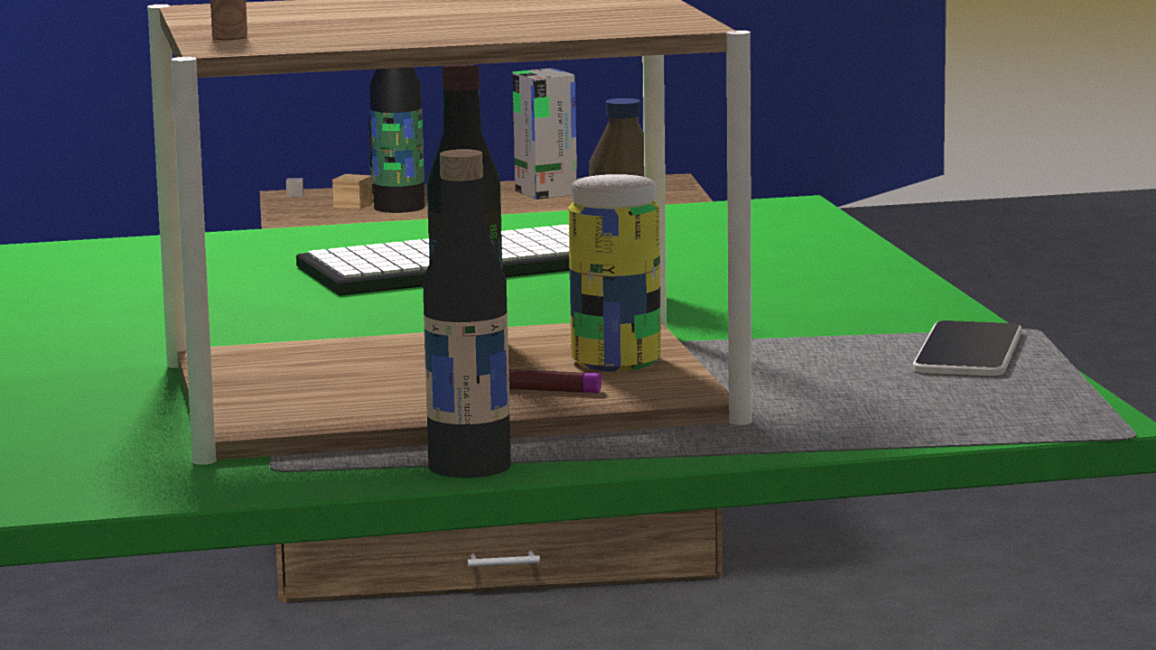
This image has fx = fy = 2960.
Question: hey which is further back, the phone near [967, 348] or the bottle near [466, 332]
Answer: the phone

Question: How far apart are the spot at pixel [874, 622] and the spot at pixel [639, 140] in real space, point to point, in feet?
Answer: 6.0 feet

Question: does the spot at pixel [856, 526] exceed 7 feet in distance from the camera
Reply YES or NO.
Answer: YES

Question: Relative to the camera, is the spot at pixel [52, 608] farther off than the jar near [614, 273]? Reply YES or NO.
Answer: YES

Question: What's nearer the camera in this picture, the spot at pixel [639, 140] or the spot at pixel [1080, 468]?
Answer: the spot at pixel [1080, 468]

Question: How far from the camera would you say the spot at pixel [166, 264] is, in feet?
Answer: 7.9 feet

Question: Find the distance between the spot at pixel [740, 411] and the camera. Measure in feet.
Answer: 7.4 feet

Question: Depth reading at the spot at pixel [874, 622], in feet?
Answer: 14.1 feet

